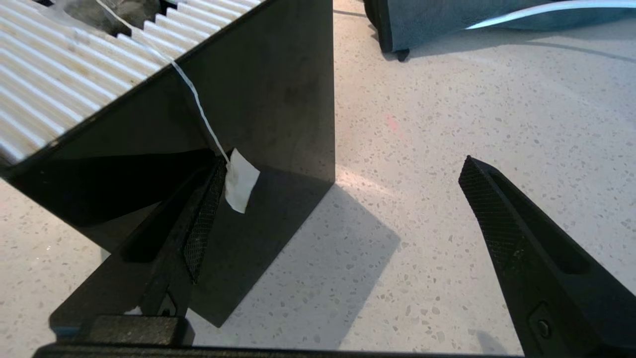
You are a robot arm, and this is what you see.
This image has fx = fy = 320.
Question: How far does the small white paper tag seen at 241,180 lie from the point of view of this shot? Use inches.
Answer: 5.6 in

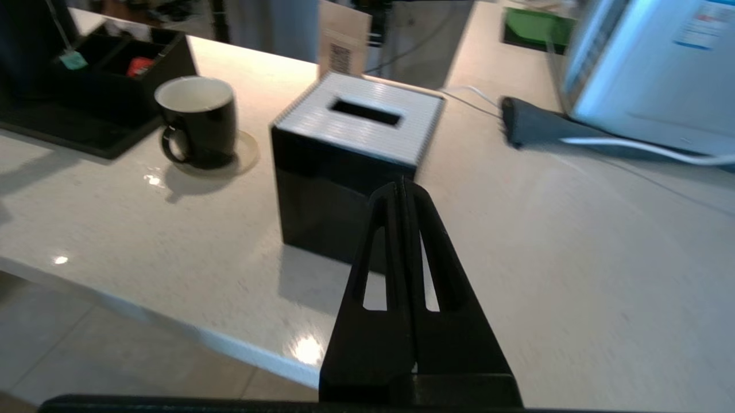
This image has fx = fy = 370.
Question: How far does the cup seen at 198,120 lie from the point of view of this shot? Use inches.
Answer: 17.0 in

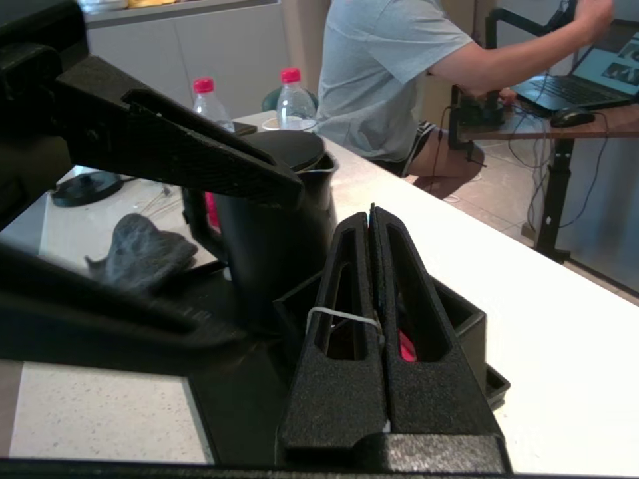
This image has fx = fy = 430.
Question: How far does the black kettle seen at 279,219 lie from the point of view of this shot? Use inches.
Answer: 15.7 in

